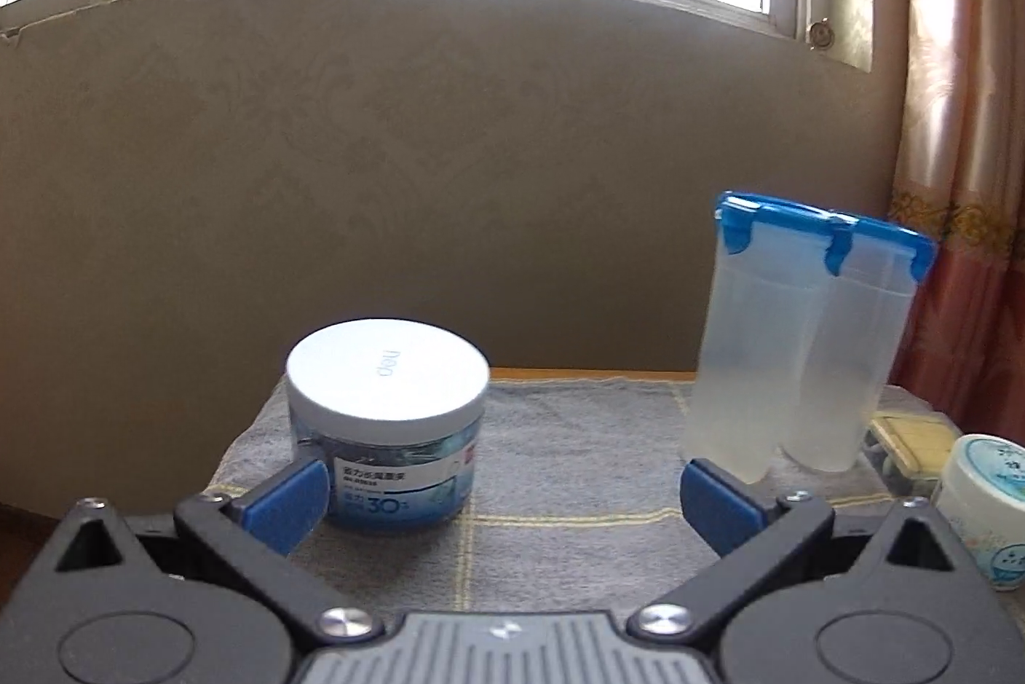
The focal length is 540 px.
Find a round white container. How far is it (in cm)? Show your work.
Pixel: (384, 397)
Edges: (292, 425), (479, 425)
Apparent size = 479 - 292 = 187 px
Physical size ~ 8.7 cm
Distance from the camera = focal length * physical size / apparent size = 540 * 8.7 / 187 = 25.1 cm
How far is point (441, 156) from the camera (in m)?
0.57
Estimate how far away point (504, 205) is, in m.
0.60
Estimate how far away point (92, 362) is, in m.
0.60
